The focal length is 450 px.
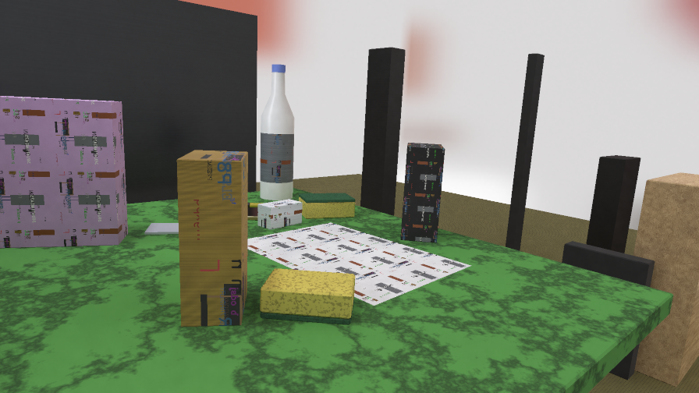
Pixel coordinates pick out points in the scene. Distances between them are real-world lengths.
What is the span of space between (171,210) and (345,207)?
34.0 centimetres

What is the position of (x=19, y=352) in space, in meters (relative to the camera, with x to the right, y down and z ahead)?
(-0.277, 0.130, 0.377)

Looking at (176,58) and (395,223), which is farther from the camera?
(176,58)

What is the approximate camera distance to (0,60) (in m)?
0.91

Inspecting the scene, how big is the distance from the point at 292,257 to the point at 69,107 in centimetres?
36.4

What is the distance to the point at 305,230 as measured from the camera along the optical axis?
31.01 inches

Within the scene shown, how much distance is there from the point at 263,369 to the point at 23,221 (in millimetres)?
471

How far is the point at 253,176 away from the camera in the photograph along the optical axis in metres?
1.35

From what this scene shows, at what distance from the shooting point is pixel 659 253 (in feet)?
5.80

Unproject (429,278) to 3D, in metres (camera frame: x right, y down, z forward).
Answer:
(0.104, 0.107, 0.587)

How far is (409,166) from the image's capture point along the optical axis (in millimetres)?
732

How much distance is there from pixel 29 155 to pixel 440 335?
22.90 inches

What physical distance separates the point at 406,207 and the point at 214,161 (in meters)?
0.41

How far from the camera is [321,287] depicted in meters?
0.46

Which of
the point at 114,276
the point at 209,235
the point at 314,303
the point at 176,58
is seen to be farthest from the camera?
the point at 176,58

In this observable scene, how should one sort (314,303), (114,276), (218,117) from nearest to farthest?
(314,303)
(114,276)
(218,117)

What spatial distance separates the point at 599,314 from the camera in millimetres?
505

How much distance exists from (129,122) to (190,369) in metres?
0.89

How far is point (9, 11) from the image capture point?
0.91 meters

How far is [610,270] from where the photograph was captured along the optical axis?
1811 mm

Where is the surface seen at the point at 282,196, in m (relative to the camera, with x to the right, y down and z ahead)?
(-0.154, 0.001, 1.028)

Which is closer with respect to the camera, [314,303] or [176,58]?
[314,303]

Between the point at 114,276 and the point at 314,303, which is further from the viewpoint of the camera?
the point at 114,276
